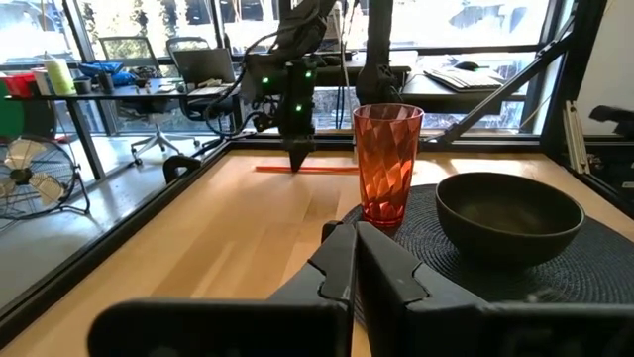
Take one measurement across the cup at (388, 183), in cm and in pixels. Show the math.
Physical size ~ 17.9 cm
Edge pixels: (388, 104), (388, 227)
Size in the image = 227 - 104 = 123 px
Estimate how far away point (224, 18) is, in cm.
298.5
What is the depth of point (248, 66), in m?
0.531
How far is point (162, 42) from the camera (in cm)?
307.3
